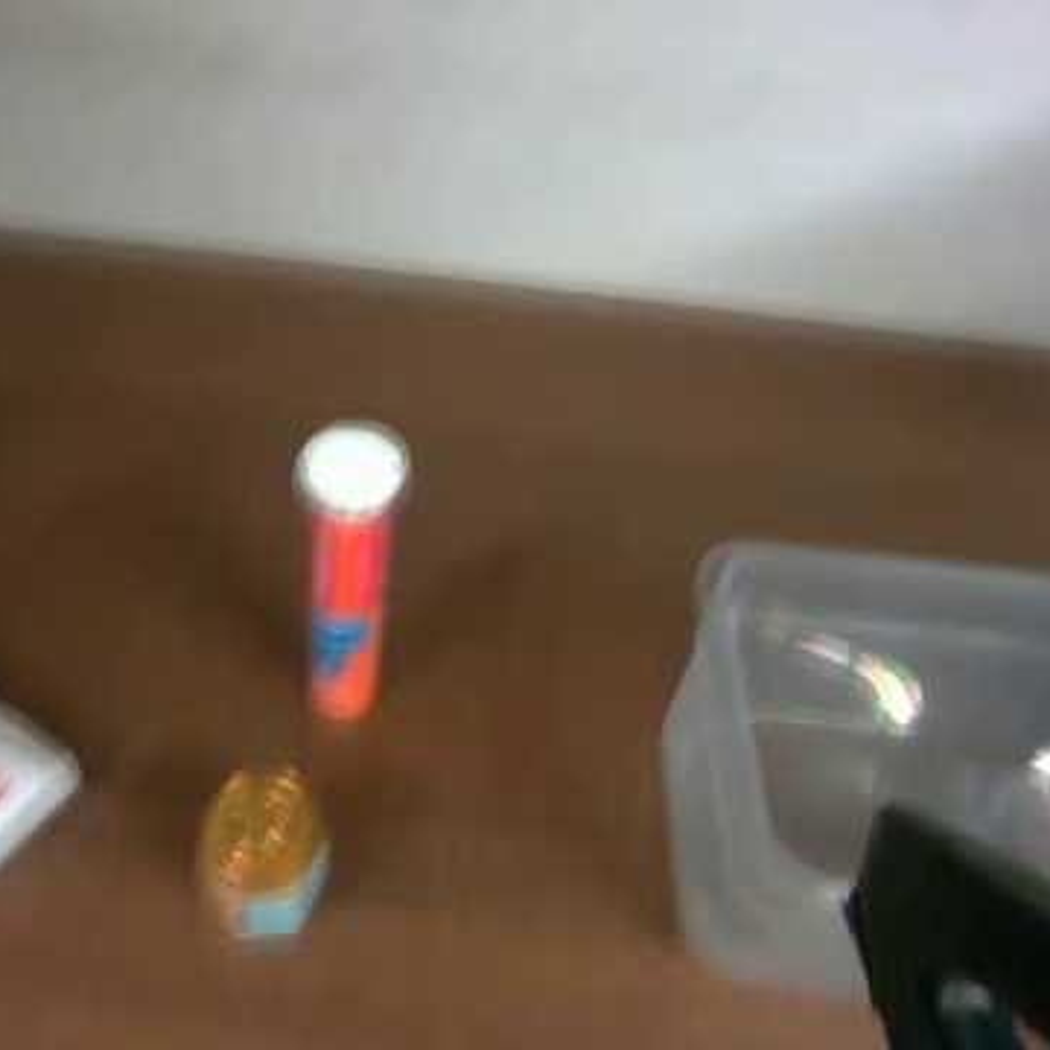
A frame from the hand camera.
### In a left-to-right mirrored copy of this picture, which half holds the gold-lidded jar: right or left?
Right.

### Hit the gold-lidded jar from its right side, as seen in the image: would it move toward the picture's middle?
No.

